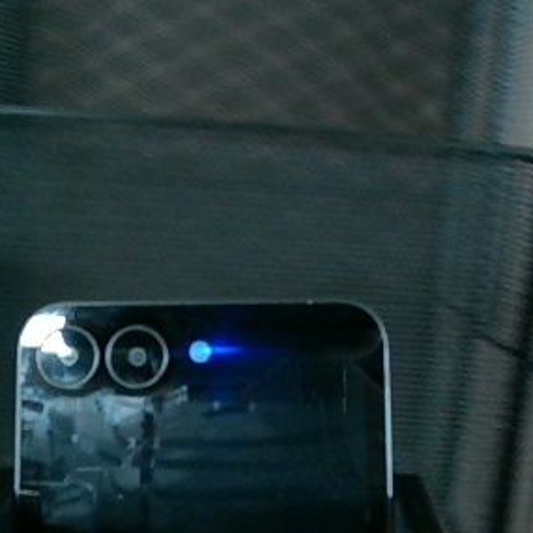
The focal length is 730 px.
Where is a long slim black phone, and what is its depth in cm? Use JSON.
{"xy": [206, 444], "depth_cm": 14.0}
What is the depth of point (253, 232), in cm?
40.4
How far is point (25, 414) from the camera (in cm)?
14.2
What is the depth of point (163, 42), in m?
0.386
